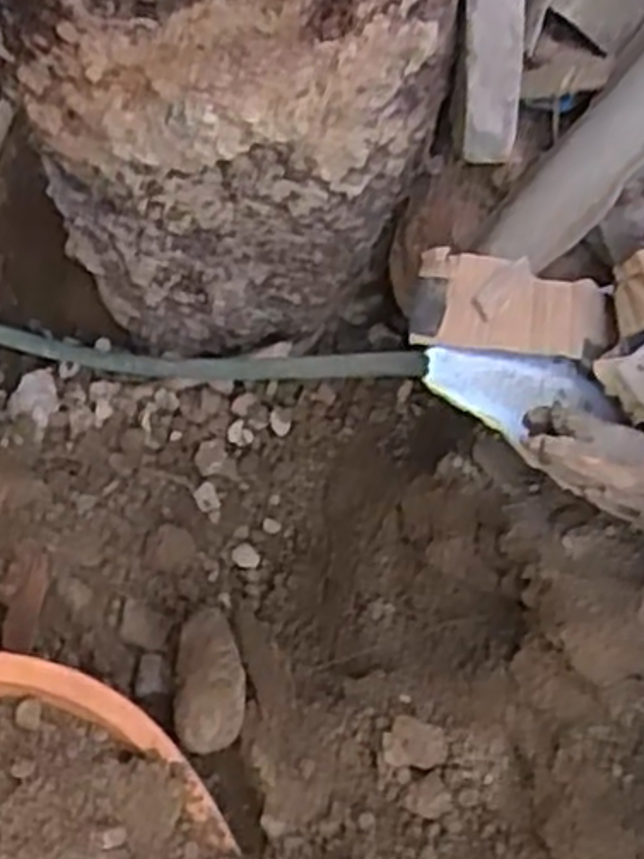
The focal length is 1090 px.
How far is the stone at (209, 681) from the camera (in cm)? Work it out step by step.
Edge pixels: (210, 606), (209, 756)
True span ≈ 12.8 cm
Span in the image = √((210 - 209)² + (756 - 606)²) = 150 px
Distance from the camera = focal length · true span / span in the image = 1090 · 12.8 / 150 = 93.0 cm
